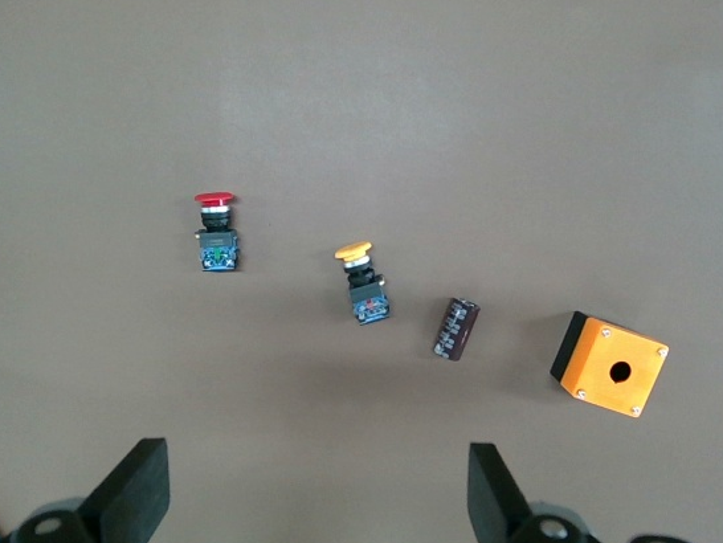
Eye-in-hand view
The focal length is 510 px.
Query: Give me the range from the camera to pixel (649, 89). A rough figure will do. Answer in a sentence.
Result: From the look of it, pixel (649, 89) is 0.52 metres from the camera.
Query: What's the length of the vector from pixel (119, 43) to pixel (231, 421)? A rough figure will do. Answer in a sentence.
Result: The segment joining pixel (119, 43) and pixel (231, 421) has a length of 0.42 metres.
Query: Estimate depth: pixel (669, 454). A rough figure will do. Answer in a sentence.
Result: The estimated depth of pixel (669, 454) from the camera is 0.58 metres.
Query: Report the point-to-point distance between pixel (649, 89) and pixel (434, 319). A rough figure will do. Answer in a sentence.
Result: Pixel (649, 89) and pixel (434, 319) are 0.32 metres apart.
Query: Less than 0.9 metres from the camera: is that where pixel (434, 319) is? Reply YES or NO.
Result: YES
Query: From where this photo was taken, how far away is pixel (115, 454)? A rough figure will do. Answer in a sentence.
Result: From the lens, pixel (115, 454) is about 0.58 metres away.
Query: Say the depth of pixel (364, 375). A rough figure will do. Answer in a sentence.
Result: Pixel (364, 375) has a depth from the camera of 0.57 metres.
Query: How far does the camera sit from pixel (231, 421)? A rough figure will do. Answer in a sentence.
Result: The depth of pixel (231, 421) is 0.58 metres.
